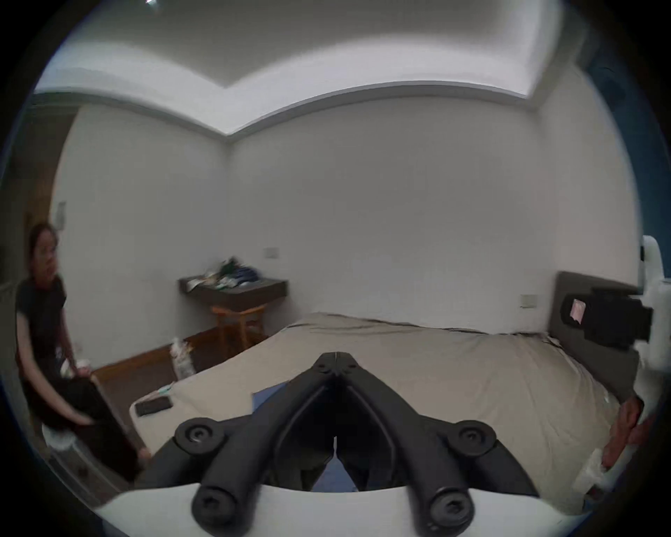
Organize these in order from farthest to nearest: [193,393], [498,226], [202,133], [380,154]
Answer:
[202,133] → [380,154] → [498,226] → [193,393]

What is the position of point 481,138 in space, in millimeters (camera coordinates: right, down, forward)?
(1080, -969, 998)

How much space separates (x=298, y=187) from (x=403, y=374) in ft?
5.078

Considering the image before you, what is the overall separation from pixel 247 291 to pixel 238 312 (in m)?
0.171

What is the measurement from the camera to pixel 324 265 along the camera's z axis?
158.1 cm

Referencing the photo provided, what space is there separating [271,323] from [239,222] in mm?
1099

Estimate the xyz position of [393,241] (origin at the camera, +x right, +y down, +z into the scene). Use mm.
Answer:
(407, -197, 1355)

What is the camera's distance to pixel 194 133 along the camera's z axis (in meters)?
1.436

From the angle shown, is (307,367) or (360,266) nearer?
(307,367)

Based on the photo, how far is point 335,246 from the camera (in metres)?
1.526

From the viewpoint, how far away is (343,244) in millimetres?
1498

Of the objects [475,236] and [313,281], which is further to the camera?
[313,281]

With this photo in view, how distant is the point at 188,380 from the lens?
608 millimetres

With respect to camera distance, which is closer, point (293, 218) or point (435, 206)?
point (435, 206)

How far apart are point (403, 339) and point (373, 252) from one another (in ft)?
2.107

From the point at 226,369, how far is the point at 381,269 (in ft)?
3.792

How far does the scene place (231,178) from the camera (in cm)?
188.3

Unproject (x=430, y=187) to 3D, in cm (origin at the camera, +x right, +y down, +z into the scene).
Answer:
(65.9, -57.1, 121.2)

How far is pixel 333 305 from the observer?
159.0 centimetres

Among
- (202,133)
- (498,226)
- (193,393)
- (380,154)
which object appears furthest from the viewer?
(202,133)

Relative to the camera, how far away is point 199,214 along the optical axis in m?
1.724

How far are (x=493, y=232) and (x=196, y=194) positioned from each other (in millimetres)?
2662

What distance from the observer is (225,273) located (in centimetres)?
180.7
